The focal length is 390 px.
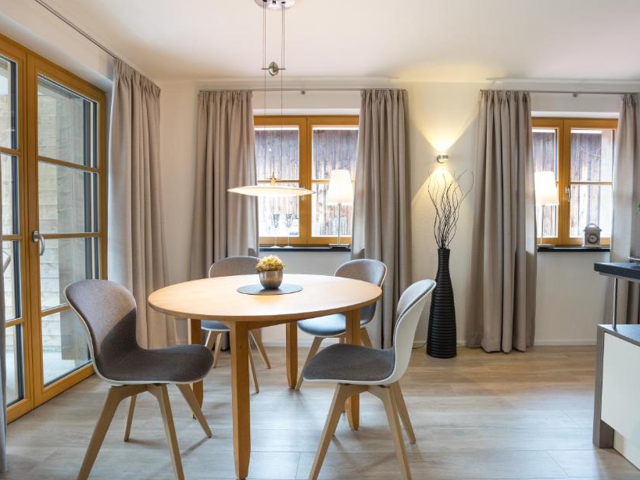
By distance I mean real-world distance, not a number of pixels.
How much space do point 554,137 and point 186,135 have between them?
11.7 ft

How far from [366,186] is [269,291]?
1671 millimetres

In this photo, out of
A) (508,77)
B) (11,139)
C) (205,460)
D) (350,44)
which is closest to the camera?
(205,460)

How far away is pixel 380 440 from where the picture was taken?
2076mm

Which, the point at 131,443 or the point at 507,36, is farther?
the point at 507,36

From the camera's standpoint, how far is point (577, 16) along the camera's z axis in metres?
2.36

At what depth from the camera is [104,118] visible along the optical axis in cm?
321

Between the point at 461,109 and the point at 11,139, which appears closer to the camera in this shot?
the point at 11,139

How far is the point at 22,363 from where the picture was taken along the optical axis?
98.1 inches

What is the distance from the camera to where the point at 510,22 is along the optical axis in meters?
2.47

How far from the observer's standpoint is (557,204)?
140 inches

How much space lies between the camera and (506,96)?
3.46 m

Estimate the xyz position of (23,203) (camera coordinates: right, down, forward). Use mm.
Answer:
(-1769, -220, 2438)

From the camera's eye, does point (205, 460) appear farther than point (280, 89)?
No

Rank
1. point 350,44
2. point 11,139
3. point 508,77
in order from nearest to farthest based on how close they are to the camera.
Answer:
point 11,139
point 350,44
point 508,77

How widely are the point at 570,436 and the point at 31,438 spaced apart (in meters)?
2.90

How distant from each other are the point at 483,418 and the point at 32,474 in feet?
7.56

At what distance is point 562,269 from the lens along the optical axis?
3.64 meters

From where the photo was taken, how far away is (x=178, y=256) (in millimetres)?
3762

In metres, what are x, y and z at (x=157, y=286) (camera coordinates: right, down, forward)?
(-1.38, 0.39, 3.43)

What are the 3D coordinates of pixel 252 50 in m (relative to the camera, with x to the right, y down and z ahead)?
(-0.52, -1.46, 3.00)

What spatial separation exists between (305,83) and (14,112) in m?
2.17

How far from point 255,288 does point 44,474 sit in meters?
1.25
